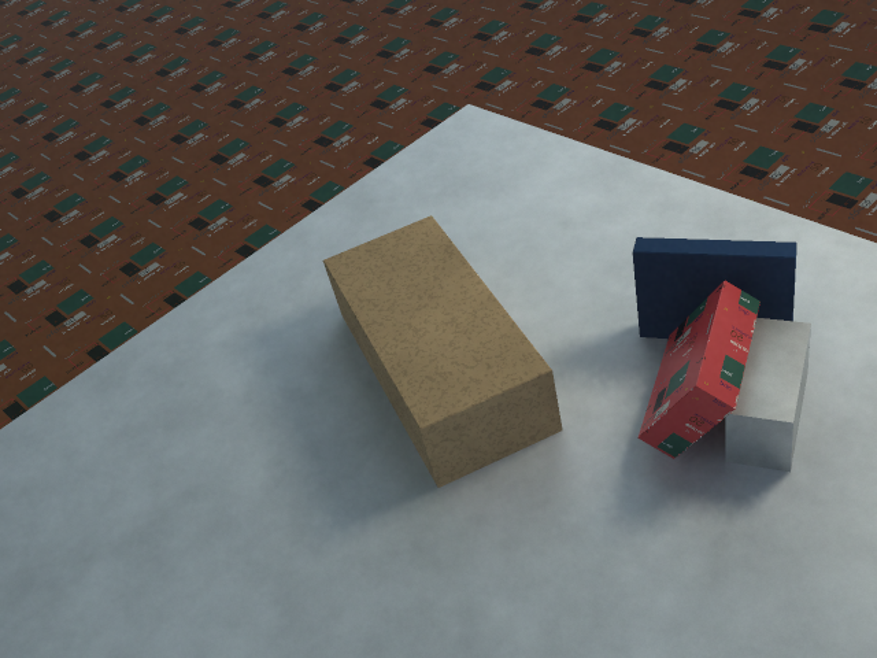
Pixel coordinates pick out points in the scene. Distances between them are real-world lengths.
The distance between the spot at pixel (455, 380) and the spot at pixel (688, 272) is 19 centimetres.
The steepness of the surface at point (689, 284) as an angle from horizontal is 90 degrees.
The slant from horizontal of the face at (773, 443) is 90 degrees.
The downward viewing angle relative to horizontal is 41 degrees.
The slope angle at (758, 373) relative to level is 0 degrees.
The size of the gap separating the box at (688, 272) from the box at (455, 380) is 10 centimetres.
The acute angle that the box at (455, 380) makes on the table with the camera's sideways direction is 67 degrees.
